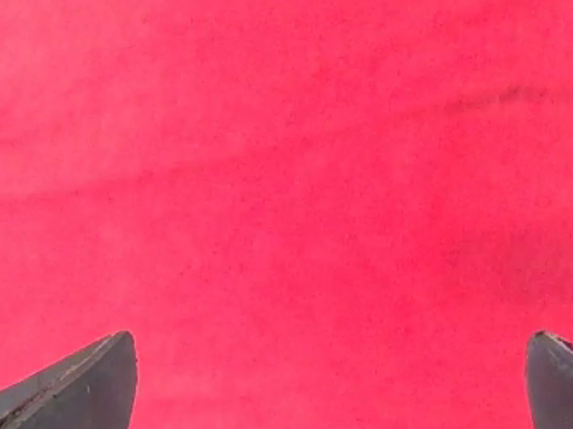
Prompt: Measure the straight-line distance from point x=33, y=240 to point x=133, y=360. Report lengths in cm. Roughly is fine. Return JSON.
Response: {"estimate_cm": 16}

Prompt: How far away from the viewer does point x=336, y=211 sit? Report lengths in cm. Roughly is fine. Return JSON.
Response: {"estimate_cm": 25}

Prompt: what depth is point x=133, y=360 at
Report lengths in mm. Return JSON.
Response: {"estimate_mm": 151}

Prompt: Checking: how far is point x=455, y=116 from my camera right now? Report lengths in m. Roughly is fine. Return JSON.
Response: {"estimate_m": 0.23}

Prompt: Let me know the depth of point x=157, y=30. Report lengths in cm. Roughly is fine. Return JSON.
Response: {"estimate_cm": 26}

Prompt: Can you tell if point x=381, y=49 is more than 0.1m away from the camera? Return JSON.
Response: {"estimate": true}

